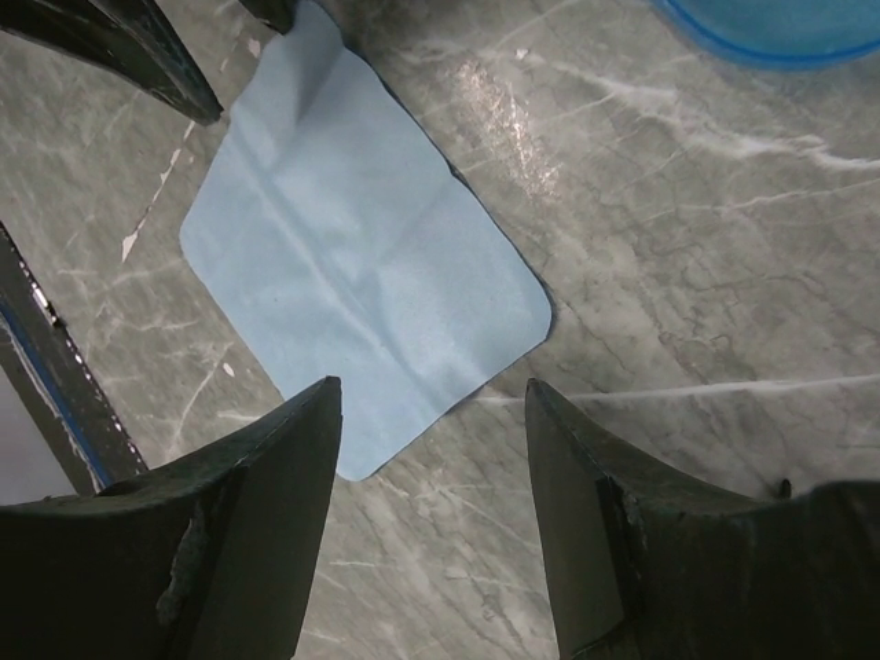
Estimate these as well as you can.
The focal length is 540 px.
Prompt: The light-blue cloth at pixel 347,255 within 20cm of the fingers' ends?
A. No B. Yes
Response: B

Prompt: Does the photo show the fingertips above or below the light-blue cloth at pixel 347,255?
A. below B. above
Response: A

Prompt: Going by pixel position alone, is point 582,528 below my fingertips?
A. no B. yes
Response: B

